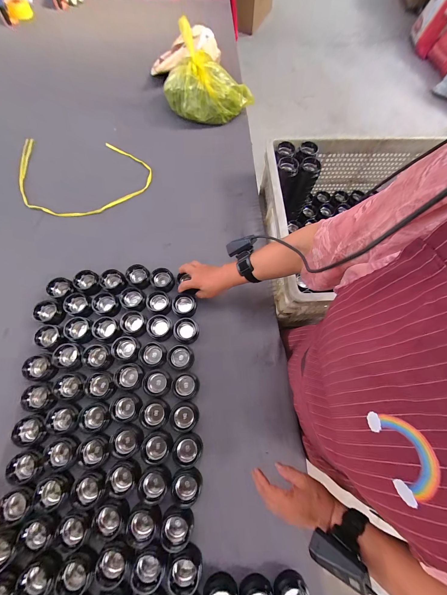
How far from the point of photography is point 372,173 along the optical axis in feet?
2.78

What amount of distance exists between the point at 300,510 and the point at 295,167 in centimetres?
82.6

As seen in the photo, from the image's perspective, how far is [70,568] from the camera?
387mm

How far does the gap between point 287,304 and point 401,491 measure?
18.24 inches

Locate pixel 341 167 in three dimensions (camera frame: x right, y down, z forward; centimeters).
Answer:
(42.9, -46.3, 82.0)

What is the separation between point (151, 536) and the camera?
40.1 cm

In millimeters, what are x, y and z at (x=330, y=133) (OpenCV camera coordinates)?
(1065, -1611, 2276)

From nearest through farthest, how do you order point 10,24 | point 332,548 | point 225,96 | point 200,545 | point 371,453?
point 371,453 → point 332,548 → point 200,545 → point 225,96 → point 10,24

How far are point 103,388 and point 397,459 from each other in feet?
1.89

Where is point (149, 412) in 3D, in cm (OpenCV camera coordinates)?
(-17.8, 28.1, 50.3)

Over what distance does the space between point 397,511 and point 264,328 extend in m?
0.46

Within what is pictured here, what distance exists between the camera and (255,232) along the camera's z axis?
29.91 inches

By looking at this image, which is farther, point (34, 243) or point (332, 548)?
point (34, 243)

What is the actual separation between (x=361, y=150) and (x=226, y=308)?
2.314ft

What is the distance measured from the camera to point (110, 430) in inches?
19.40

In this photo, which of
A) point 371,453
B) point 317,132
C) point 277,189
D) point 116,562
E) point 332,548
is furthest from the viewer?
point 317,132

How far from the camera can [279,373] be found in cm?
56.9

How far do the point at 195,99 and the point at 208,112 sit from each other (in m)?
0.06

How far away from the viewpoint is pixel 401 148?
2.516 ft

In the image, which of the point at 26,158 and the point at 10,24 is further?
the point at 10,24

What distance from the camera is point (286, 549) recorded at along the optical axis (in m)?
0.43

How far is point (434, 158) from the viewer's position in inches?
8.33

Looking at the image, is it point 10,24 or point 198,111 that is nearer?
point 198,111
